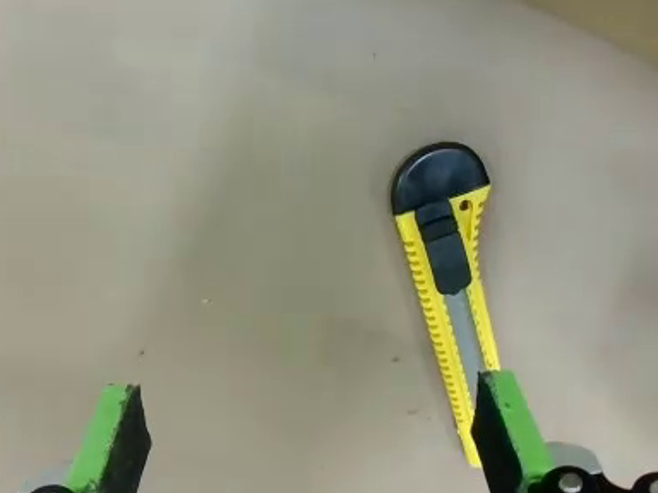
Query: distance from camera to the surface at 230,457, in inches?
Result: 10.2 inches, roughly.
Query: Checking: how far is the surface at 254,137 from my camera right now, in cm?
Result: The depth is 22.1 centimeters.
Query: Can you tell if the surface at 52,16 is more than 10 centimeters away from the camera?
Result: Yes
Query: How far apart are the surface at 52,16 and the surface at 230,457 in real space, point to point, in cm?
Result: About 19.6 centimeters.
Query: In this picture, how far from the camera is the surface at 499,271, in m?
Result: Maybe 0.244 meters.
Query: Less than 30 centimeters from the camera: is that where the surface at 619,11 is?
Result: Yes
